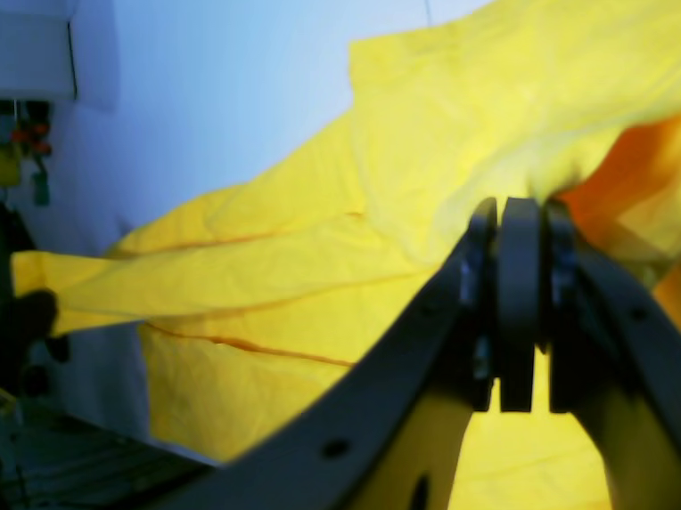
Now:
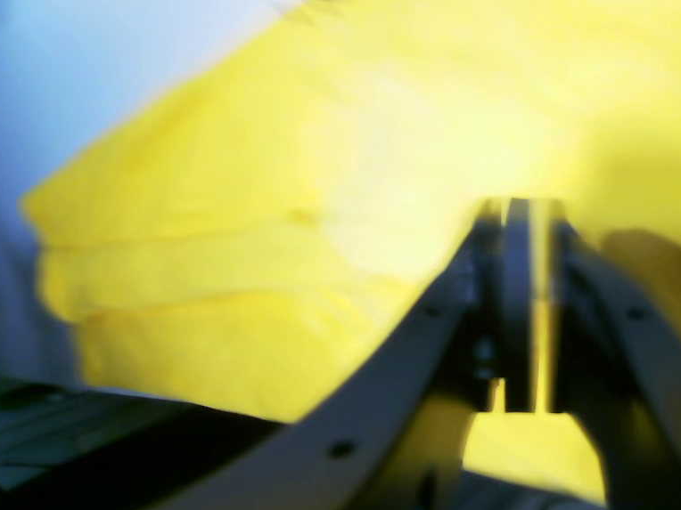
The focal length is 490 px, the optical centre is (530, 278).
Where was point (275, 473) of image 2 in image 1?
on the gripper
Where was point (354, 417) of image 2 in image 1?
on the gripper
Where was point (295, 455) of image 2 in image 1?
on the gripper
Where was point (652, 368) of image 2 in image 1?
on the gripper
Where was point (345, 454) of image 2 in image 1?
on the gripper
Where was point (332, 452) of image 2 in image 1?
on the gripper
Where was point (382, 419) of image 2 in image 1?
on the gripper
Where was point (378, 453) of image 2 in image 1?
on the gripper
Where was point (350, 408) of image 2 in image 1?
on the gripper
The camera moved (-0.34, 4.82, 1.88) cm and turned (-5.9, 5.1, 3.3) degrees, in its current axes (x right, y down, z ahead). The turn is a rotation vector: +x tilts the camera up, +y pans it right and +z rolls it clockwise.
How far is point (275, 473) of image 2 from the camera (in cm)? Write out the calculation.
Same point in image 1: it moves with the camera, so can't triangulate
Estimated depth ≈ 5.5 cm
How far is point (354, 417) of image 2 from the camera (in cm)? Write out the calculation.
Same point in image 1: it moves with the camera, so can't triangulate
Estimated depth ≈ 6.4 cm
